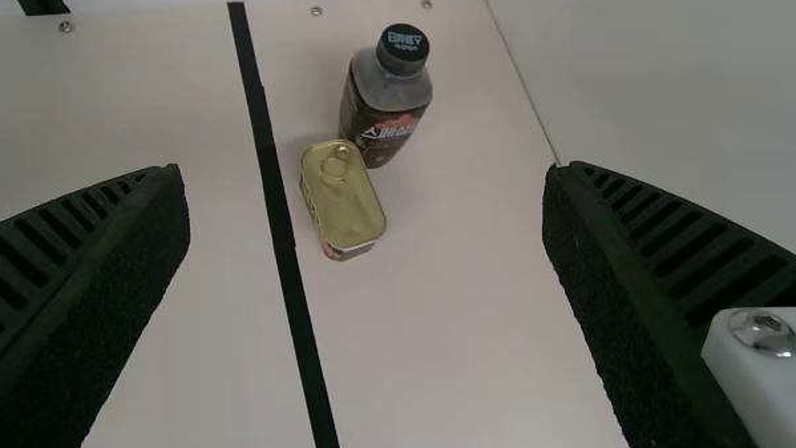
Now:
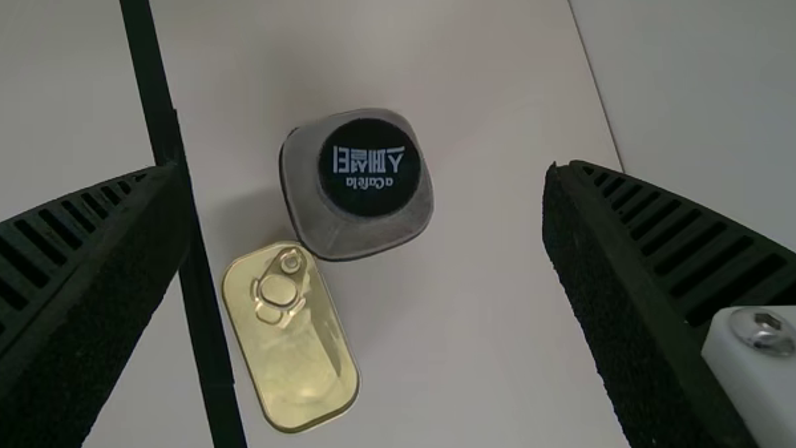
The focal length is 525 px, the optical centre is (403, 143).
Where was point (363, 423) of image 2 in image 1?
[382, 280]
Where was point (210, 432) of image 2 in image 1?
[278, 277]
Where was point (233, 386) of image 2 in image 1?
[294, 248]
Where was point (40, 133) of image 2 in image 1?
[179, 91]
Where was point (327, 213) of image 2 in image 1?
[379, 76]
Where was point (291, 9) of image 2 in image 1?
[335, 38]
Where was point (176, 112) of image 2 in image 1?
[263, 88]
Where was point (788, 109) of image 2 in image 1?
[618, 57]
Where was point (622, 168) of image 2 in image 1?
[548, 142]
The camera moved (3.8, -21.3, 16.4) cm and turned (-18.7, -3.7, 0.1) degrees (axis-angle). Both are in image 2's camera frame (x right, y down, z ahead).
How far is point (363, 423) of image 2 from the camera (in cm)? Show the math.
Same point in image 1: (382, 280)
Lens distortion: small
With the camera's turn undone = (382, 280) rotated by (18.7, 3.7, -0.1) degrees = (416, 106)
Disparity in y = 106 - 423 = -317 px
Pixels from centre = 106 - 143 = -37 px
Depth = (focal length * move down - pixels from centre * move ahead) / disparity = (525 * (-21.3) - (-37) * 16.4) / (-317) = (-11182.5 - (-606.8)) / (-317) = -10575.7 / (-317) = 33.4 cm
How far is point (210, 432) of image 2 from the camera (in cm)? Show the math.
Same point in image 1: (278, 277)
Lens distortion: small
With the camera's turn undone = (278, 277) rotated by (18.7, 3.7, -0.1) degrees = (317, 102)
Disparity in y = 102 - 432 = -330 px
Pixels from centre = 102 - 143 = -41 px
Depth = (focal length * move down - pixels from centre * move ahead) / disparity = (525 * (-21.3) - (-41) * 16.4) / (-330) = (-11182.5 - (-672.4)) / (-330) = -10510.1 / (-330) = 31.8 cm
